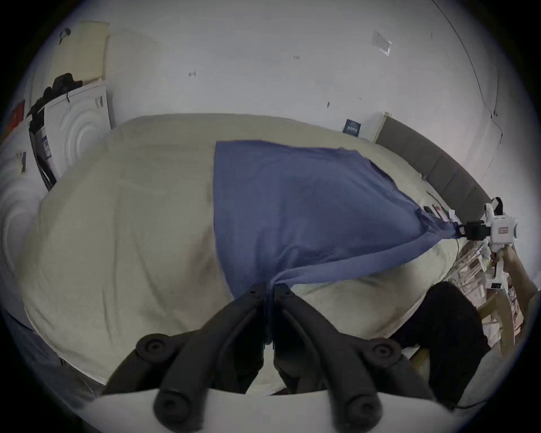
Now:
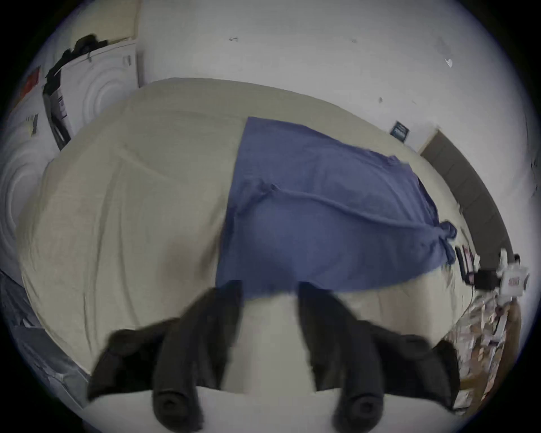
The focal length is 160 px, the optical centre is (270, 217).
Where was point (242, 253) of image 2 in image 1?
[230, 227]
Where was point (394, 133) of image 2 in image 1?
[346, 130]
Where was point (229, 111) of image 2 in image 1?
[200, 140]
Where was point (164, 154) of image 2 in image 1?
[158, 177]
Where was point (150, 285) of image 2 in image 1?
[166, 261]
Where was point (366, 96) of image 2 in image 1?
[315, 104]
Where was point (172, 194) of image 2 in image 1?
[172, 201]
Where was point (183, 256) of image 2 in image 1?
[189, 236]
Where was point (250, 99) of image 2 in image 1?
[214, 127]
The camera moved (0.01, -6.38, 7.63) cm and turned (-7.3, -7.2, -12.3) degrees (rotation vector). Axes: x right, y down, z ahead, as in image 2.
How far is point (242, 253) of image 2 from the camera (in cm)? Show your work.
In image 1: (230, 227)
Lens distortion: small
With the camera's turn undone = (230, 227) rotated by (7.3, 7.2, 12.3) degrees = (252, 200)
Shift in y = 200 - 253 = -53 px
Pixels from centre = 200 - 217 = -17 px
Depth = (focal length * move down - pixels from centre * move ahead) / shift = (160 * (-6.38) - (-17) * 7.63) / (-53) = (-1020.8 - (-129.71)) / (-53) = -891.09 / (-53) = 16.8 cm
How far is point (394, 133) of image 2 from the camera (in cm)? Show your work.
In image 1: (346, 130)
Lens distortion: too large to triangulate
Estimated depth: about 87.7 cm
